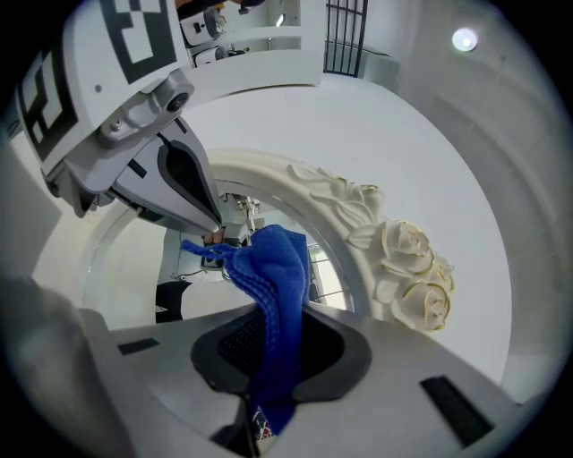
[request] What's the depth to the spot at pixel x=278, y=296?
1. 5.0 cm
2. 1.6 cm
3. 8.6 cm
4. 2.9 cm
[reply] 3
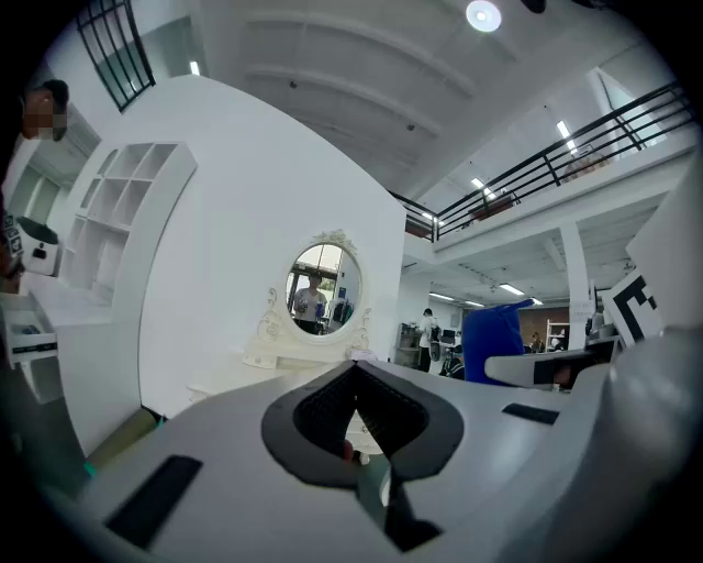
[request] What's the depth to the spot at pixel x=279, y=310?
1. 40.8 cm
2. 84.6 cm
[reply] 2
